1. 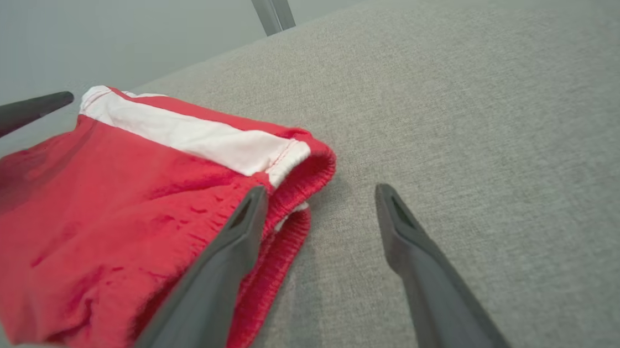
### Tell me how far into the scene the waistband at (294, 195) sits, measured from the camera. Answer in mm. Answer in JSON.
{"answer_mm": 127}

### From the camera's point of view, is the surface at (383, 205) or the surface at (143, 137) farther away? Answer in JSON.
{"answer": "surface at (143, 137)"}

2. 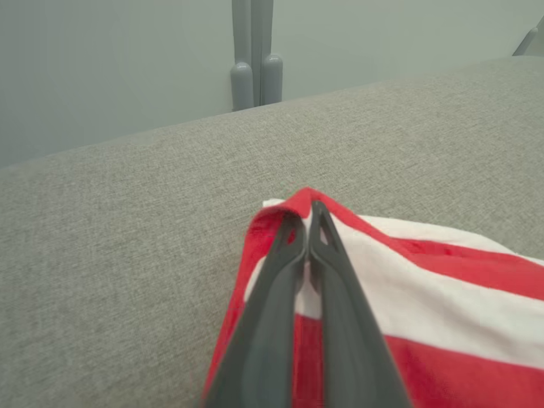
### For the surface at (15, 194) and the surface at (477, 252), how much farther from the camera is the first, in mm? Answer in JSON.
{"answer_mm": 35}

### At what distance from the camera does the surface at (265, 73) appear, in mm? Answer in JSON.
{"answer_mm": 512}

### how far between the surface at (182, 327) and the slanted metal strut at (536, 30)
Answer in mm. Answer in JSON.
{"answer_mm": 1266}

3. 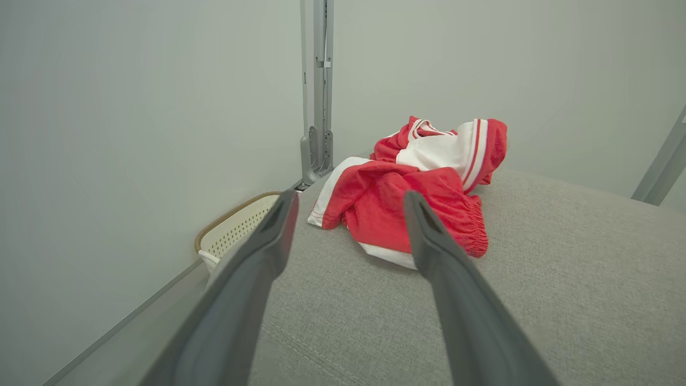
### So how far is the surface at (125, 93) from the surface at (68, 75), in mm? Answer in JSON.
{"answer_mm": 76}

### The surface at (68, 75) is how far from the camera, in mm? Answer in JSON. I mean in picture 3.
{"answer_mm": 346}

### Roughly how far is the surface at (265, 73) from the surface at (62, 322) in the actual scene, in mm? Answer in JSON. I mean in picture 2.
{"answer_mm": 498}

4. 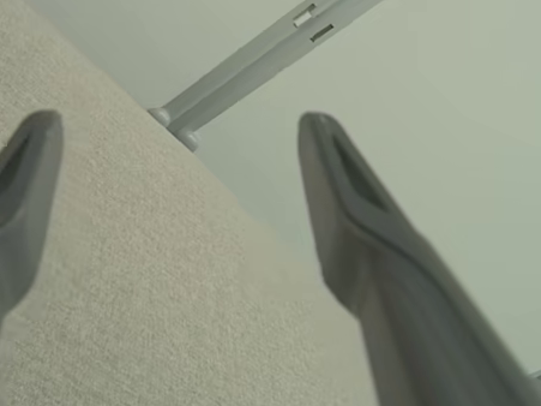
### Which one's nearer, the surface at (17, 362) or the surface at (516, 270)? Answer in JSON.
{"answer": "surface at (17, 362)"}

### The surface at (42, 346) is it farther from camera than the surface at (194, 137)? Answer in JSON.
{"answer": false}

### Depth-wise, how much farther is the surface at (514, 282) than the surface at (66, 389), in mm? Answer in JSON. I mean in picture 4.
{"answer_mm": 975}

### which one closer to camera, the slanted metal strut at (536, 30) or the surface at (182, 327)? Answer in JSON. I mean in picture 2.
{"answer": "surface at (182, 327)"}

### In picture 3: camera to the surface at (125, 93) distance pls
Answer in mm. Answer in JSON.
{"answer_mm": 416}

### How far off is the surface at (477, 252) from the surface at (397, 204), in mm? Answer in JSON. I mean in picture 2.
{"answer_mm": 45}

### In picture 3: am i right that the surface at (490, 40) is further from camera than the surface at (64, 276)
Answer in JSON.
{"answer": true}

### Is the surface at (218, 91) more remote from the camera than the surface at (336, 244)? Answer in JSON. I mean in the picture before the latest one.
{"answer": true}

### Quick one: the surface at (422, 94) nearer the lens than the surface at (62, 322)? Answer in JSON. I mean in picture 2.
{"answer": false}

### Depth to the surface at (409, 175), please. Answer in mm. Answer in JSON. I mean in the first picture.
{"answer_mm": 140}

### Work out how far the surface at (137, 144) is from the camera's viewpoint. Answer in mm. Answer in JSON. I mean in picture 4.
{"answer_mm": 429}

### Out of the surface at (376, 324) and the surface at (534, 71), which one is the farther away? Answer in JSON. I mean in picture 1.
{"answer": "surface at (534, 71)"}

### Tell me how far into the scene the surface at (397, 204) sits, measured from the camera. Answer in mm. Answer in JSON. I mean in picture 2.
{"answer_mm": 151}

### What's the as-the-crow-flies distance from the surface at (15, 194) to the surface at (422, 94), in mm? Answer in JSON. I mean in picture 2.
{"answer_mm": 304}

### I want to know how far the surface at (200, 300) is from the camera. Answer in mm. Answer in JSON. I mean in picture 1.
{"answer_mm": 64}

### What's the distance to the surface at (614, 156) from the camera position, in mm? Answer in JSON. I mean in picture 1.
{"answer_mm": 115}

